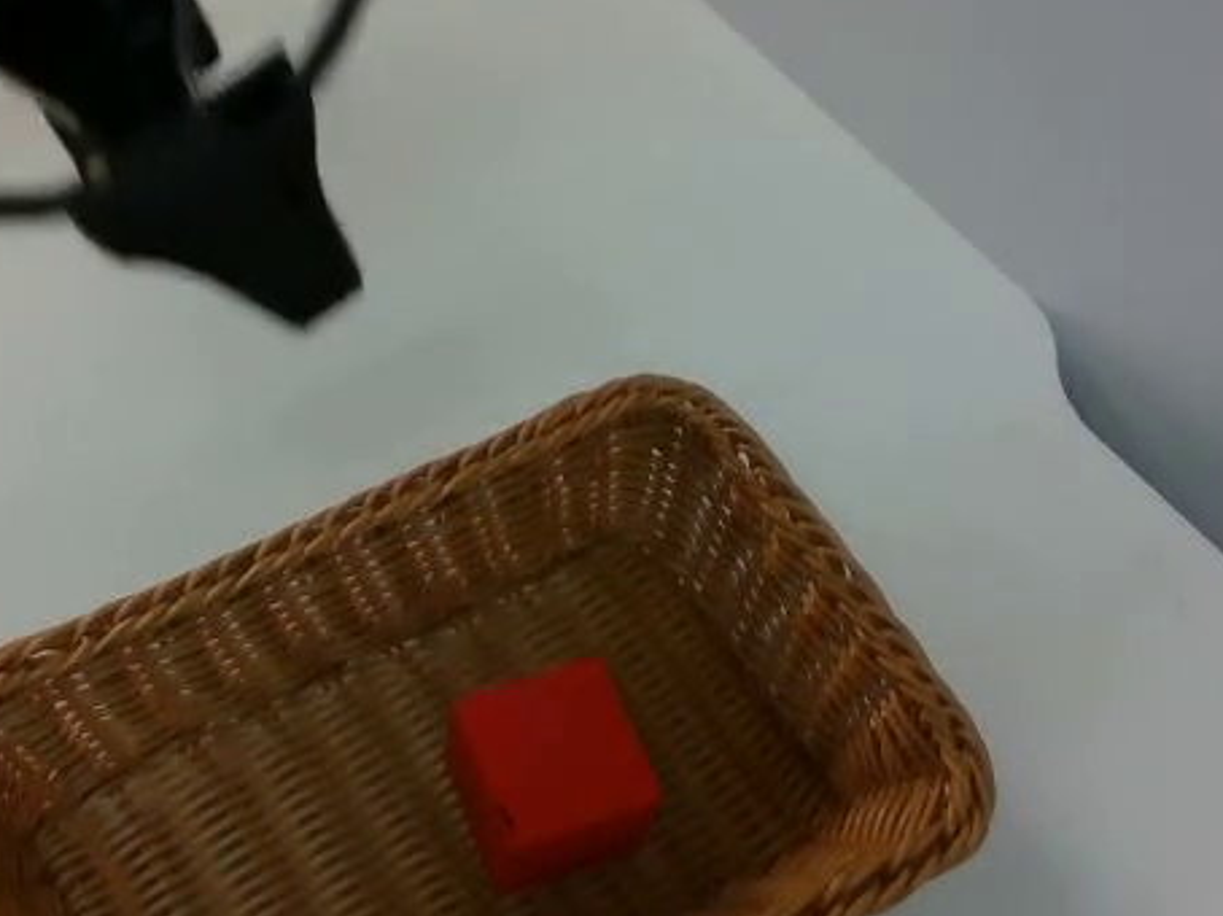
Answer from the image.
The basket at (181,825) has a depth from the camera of 52 centimetres.
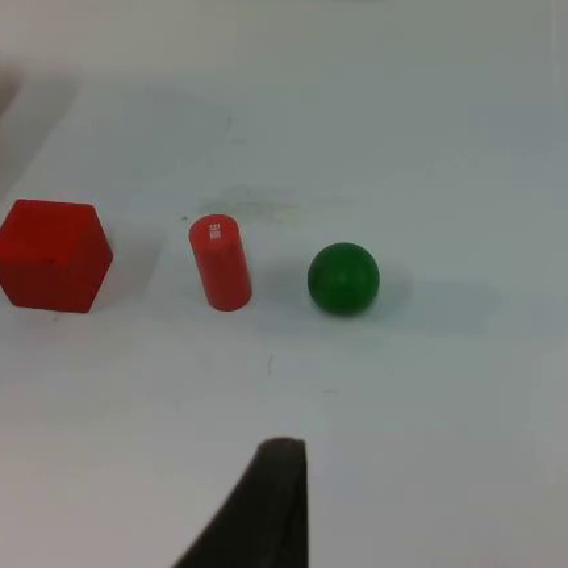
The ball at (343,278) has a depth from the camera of 46 centimetres.
